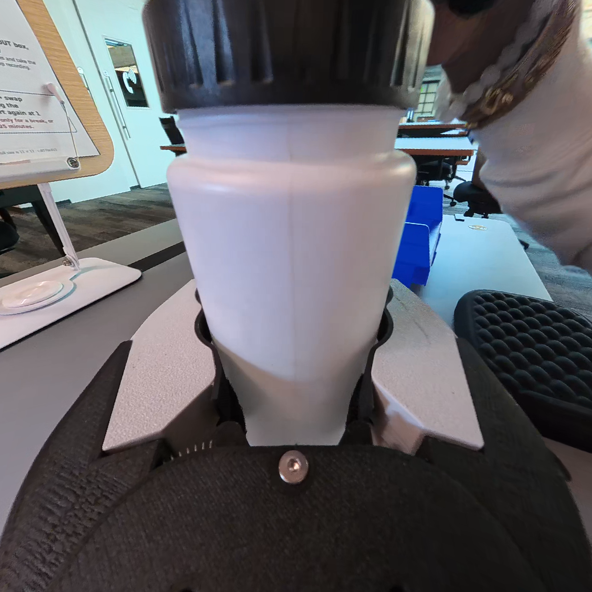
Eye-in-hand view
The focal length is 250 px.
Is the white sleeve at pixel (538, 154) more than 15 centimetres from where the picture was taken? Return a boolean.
True

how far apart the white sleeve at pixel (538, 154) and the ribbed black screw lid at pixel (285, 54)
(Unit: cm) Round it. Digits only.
25

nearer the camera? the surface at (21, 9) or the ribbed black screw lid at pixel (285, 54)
ribbed black screw lid at pixel (285, 54)

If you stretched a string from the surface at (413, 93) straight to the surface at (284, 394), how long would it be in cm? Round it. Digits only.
9

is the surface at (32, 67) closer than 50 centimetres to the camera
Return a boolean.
True

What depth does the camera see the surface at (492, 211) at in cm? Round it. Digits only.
175

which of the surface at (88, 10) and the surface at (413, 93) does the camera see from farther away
surface at (88, 10)

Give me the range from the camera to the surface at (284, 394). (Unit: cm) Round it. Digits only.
8

